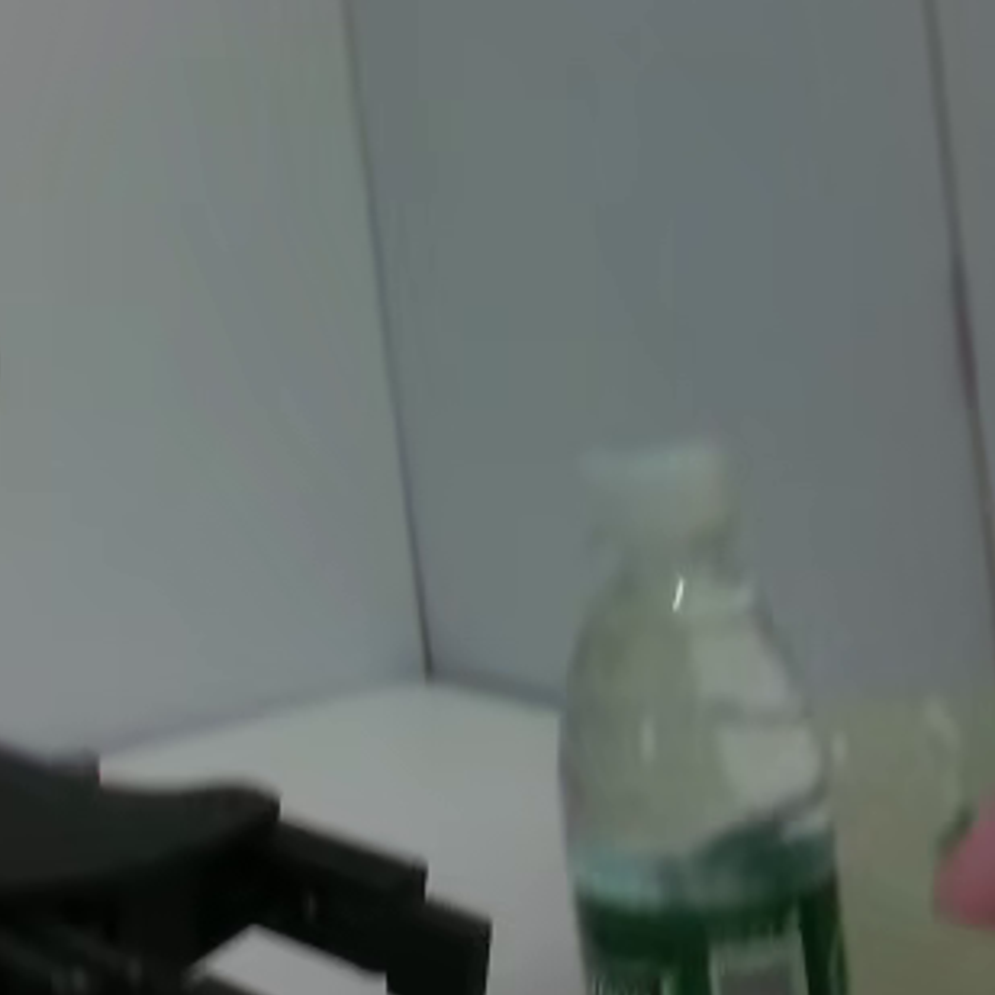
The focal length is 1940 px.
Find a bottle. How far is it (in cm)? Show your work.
Location: (713, 877)
Opposite edges: (564, 803), (833, 777)
Span in pixels = sqrt((833 - 564)^2 + (803 - 777)^2) = 270 px
True span: about 6.0 cm
Distance from the camera = focal length * true span / span in pixels = 1940 * 6.0 / 270 = 43.1 cm
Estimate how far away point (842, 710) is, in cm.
65.9
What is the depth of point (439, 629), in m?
1.026
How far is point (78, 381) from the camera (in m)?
0.953
